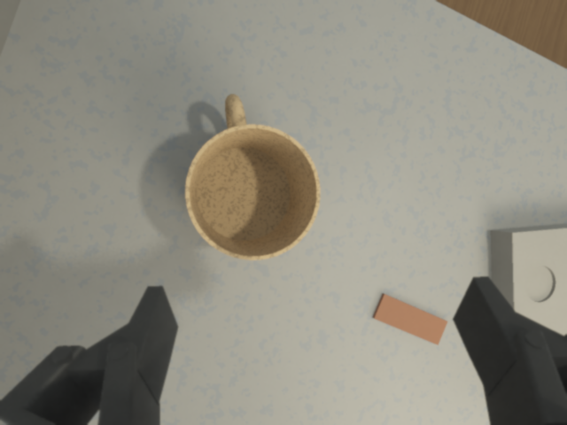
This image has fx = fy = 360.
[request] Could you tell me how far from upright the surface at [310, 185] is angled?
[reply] 1 degree.
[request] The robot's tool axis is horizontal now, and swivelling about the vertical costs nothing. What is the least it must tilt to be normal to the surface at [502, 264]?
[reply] 0 degrees.
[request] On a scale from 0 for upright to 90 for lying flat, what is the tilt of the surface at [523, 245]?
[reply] 90 degrees.
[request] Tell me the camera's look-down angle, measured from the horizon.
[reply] 78 degrees.
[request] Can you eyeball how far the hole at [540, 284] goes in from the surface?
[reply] 0.3 cm.
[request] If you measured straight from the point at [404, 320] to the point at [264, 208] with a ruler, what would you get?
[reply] 17.3 cm.
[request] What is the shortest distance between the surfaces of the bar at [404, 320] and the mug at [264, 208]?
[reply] 11.8 cm.
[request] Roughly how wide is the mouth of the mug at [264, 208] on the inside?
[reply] 8.5 cm.
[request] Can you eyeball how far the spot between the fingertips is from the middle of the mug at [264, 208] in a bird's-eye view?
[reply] 4.0 cm.
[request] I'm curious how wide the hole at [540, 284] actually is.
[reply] 3.6 cm.
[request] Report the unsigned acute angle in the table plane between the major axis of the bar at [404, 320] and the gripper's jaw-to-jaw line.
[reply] 26 degrees.
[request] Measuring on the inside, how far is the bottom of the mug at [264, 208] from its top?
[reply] 7.3 cm.
